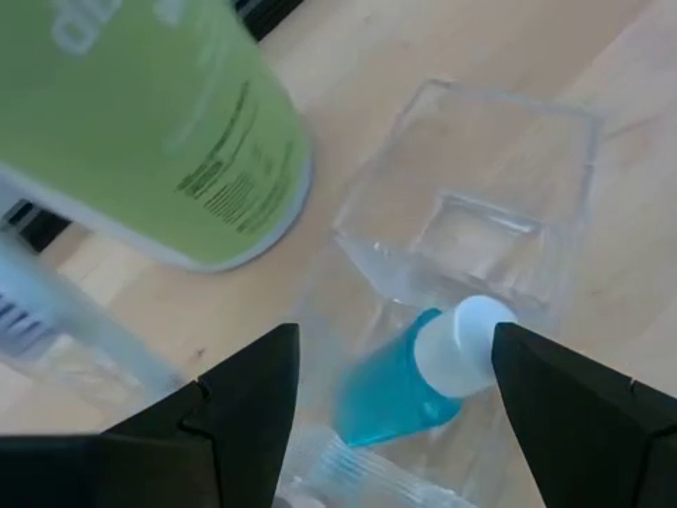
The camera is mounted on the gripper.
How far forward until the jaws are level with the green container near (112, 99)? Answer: 3.2 cm
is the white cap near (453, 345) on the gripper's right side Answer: yes
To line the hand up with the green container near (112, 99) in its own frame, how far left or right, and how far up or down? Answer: 7.4 cm left, then 5.4 cm up
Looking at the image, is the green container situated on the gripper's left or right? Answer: left
